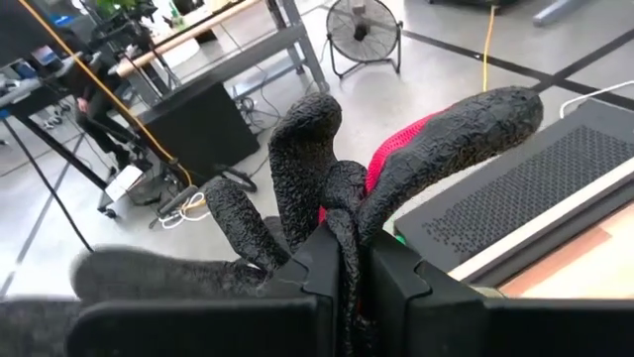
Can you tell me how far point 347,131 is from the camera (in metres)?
2.168

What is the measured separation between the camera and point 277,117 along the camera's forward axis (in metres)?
2.540

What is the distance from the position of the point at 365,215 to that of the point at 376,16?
8.658ft

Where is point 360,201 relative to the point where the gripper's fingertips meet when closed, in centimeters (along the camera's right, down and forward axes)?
(0.2, -1.3, -1.6)

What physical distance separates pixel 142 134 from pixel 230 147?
1.839 ft

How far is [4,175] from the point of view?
4.055 m

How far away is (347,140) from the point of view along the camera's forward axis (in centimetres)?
209.5

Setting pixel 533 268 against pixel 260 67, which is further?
pixel 260 67

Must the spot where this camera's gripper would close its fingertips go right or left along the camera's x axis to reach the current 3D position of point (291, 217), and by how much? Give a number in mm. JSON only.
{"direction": "left", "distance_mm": 19}

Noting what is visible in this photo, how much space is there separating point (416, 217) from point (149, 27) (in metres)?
2.496

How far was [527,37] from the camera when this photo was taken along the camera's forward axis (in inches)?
86.12

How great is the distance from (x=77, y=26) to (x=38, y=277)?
1.752 metres

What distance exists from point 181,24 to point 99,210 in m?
1.509

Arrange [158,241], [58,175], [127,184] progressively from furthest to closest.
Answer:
[58,175] > [127,184] > [158,241]

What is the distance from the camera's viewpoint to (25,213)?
301.1cm

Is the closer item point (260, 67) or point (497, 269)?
point (497, 269)

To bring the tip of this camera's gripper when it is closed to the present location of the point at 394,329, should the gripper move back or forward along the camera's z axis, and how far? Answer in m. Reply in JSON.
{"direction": "back", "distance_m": 0.044}

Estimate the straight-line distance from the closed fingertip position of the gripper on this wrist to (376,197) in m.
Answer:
0.028

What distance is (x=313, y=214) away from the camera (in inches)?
4.26

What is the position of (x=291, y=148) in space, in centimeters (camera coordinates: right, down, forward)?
(-0.9, -1.1, 10.8)

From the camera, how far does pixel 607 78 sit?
5.431 ft

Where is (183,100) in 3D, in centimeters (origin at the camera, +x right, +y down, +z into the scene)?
(-83.8, -49.7, 197.0)

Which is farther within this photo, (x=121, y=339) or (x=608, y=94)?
(x=608, y=94)

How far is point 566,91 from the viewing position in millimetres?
1698

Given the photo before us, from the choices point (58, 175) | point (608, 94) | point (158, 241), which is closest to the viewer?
point (608, 94)

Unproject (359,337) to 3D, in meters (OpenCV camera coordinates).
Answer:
(0.011, 0.044, 0.091)

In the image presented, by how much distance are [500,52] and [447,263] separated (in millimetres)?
2189
